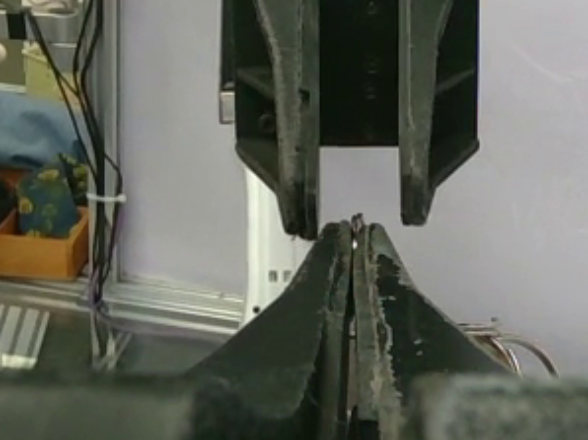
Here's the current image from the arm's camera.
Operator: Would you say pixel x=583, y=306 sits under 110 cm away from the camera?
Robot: yes
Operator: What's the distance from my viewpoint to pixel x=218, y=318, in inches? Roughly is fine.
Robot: 35 in
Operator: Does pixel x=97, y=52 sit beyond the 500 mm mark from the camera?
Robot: yes
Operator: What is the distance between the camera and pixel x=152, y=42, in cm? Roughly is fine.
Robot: 79 cm
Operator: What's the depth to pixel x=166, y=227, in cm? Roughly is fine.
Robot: 89 cm
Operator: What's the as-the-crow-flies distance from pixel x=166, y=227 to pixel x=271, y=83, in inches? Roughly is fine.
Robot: 27 in
